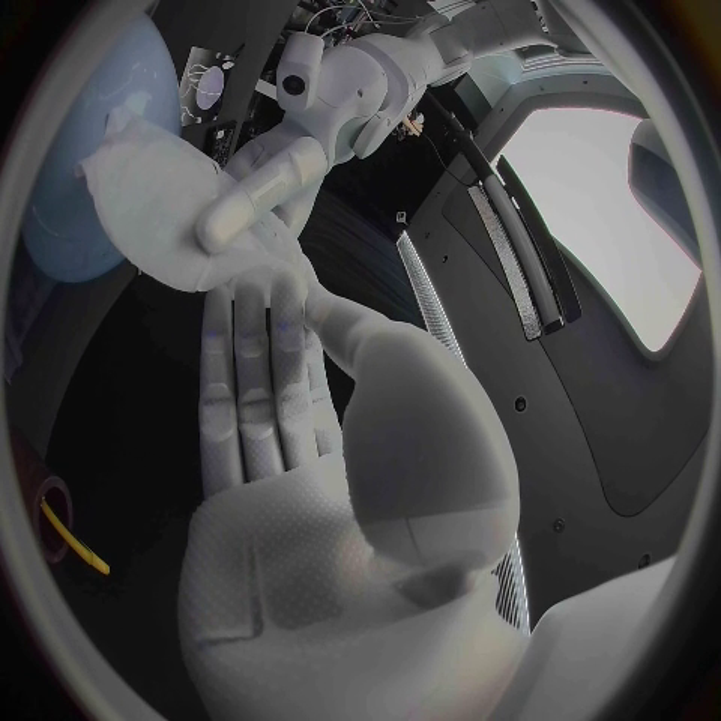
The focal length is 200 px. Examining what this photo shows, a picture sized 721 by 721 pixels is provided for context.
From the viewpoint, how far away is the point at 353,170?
2057 mm

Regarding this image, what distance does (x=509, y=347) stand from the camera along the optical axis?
1186 mm

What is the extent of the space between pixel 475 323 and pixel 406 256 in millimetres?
1279

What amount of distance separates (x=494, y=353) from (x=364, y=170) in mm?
2218

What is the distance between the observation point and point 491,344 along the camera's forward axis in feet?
4.311

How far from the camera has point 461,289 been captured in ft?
5.365

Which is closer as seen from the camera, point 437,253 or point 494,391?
point 494,391

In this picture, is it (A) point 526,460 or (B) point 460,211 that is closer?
(A) point 526,460

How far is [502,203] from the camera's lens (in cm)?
36.7

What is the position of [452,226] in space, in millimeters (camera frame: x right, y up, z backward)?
(1066, 1167, -1855)

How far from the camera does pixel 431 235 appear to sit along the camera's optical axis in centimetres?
210.8

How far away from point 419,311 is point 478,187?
60.80 inches

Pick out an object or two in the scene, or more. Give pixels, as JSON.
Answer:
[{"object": "balloon", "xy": [71, 167]}, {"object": "mask", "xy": [143, 211]}]

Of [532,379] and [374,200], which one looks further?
[374,200]

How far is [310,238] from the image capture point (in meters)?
1.332

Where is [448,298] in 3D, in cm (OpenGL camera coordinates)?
(88.4, 46.7, -174.8)

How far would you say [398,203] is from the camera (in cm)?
239.3

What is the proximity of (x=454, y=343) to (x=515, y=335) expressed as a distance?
0.524m
